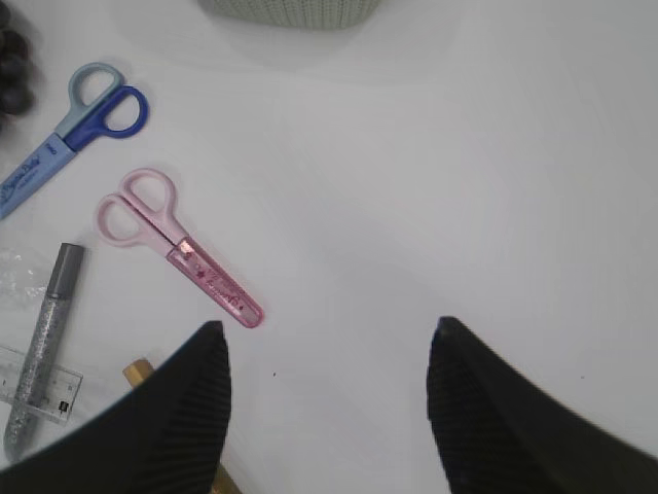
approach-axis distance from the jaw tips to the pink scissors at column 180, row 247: 18 centimetres
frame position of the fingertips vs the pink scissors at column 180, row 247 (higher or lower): lower
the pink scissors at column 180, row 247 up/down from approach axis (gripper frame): down by 7 centimetres
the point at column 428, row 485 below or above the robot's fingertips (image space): below
